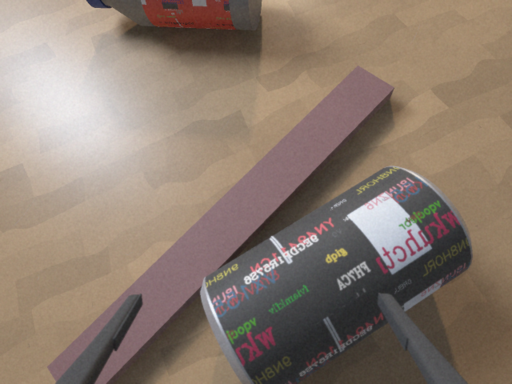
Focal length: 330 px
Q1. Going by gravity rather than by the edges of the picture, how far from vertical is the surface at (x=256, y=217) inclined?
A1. about 90 deg

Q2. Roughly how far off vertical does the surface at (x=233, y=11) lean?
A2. about 9 deg

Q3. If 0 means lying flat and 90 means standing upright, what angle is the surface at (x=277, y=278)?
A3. about 16 deg

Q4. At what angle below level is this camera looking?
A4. about 67 deg

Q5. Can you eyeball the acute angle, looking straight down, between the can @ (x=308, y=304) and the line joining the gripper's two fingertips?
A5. about 30 deg

